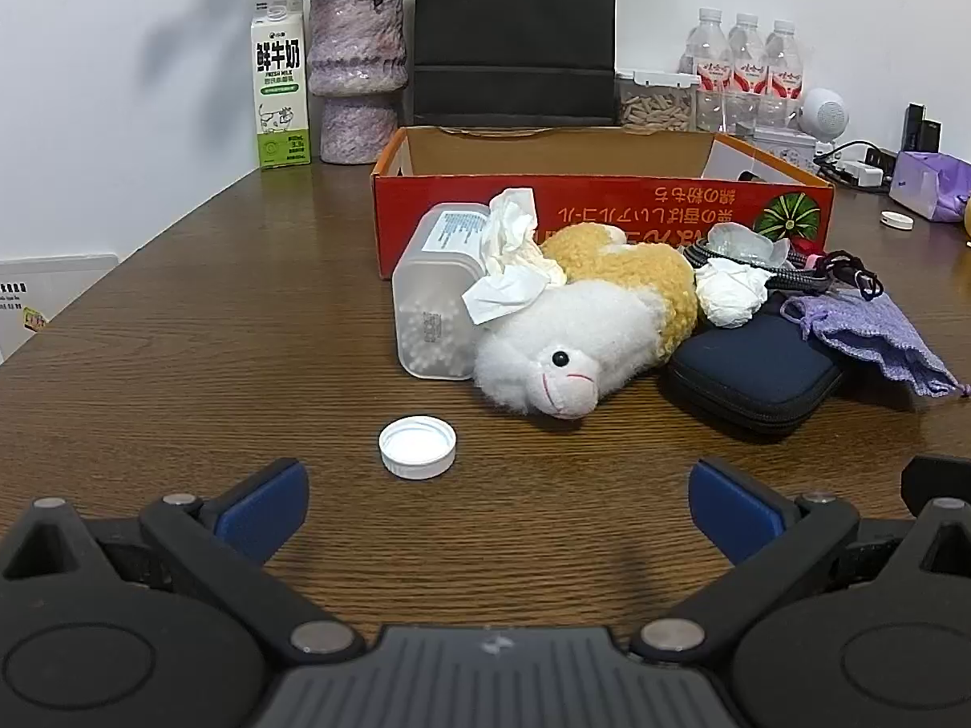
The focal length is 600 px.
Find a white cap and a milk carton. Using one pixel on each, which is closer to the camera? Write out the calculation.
White cap: pixel (418, 446), depth ≈ 22.9 cm
Milk carton: pixel (281, 87), depth ≈ 72.9 cm
Depths: 22.9 < 72.9
Closer to the camera: white cap
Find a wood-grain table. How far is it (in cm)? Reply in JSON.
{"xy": [184, 340], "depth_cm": 32.4}
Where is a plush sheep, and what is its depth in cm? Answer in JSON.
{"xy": [585, 332], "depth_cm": 24.9}
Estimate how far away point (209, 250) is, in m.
0.468
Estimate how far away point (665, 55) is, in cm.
80.8
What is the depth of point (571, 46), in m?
0.699
